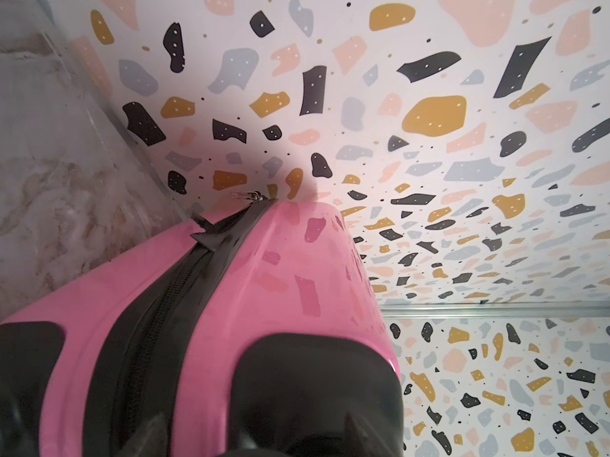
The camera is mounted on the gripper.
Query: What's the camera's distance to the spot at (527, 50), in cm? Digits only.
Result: 30.7
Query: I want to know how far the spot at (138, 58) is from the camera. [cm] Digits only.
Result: 27.1
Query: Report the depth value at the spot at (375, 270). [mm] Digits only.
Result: 694
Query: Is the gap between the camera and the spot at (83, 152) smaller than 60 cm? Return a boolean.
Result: True
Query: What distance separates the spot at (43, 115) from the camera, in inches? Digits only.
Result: 8.1
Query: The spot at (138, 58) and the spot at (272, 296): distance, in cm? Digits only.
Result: 24.7
